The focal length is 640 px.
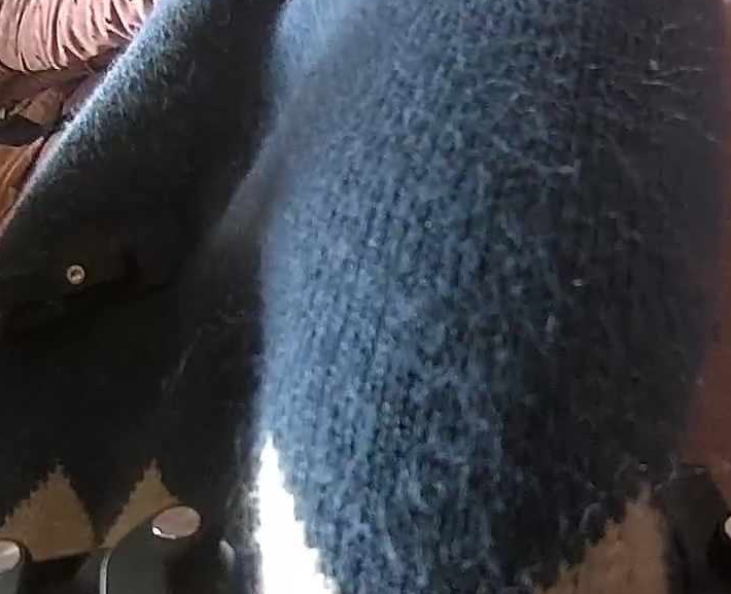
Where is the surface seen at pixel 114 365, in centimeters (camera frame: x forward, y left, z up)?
(16.5, 6.9, -2.0)

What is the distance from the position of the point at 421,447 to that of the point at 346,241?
3.7 centimetres

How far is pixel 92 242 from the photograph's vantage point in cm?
17.3

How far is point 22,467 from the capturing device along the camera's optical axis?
150 mm

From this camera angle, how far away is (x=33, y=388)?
0.157 meters

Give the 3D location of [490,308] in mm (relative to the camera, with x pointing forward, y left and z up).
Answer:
(80, -16, -2)

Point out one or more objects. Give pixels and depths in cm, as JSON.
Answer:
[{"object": "garment", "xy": [511, 178], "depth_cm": 8.5}]

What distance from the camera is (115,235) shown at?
0.578 ft

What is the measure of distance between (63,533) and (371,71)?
138 mm

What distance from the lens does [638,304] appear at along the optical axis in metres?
0.077

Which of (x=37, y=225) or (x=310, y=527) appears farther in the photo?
(x=37, y=225)

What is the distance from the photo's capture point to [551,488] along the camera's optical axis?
72 millimetres

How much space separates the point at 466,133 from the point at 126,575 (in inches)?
3.10

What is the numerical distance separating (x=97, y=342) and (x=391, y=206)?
109 millimetres

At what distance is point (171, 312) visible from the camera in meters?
0.174

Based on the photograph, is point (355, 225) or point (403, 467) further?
point (355, 225)

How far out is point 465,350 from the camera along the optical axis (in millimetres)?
79

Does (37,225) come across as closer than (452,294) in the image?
No
